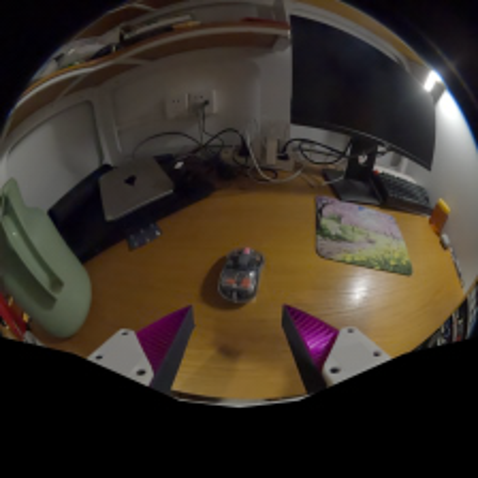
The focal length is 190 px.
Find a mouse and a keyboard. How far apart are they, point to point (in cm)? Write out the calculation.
Mouse: pixel (240, 276), depth ≈ 26.1 cm
Keyboard: pixel (389, 188), depth ≈ 41.2 cm
Difference across the image ≈ 50.0 cm
Depth difference = 41.2 − 26.1 = 15.1 cm
Total distance = √(difference across the image² + depth difference²) = √(50.0² + 15.1²) = 52.2 cm
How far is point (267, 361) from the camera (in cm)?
19.8
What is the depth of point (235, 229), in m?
0.37
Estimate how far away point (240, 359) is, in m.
0.20
